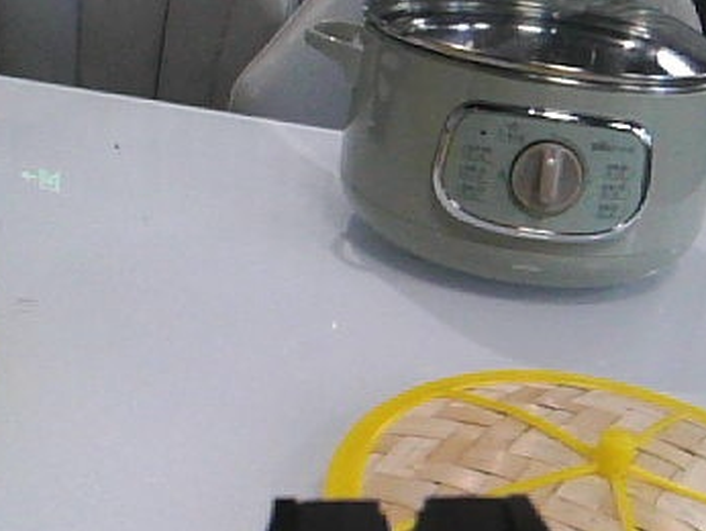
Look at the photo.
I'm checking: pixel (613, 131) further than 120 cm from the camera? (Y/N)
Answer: N
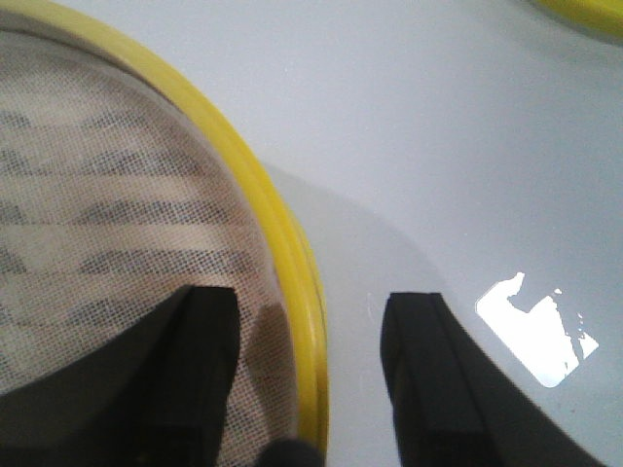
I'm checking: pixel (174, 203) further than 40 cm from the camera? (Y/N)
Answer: N
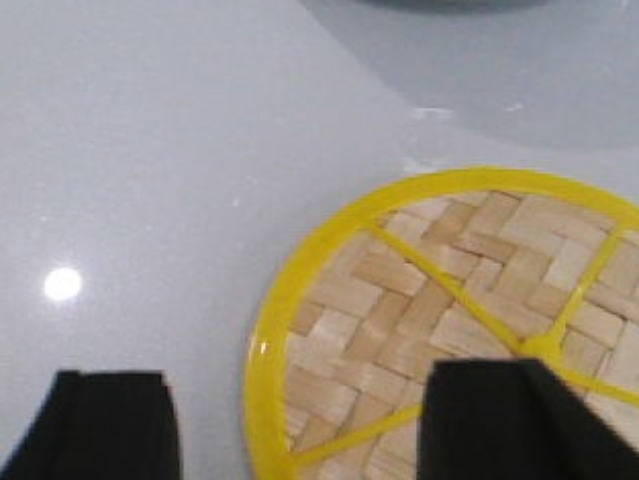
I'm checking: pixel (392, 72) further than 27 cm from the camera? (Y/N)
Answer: Y
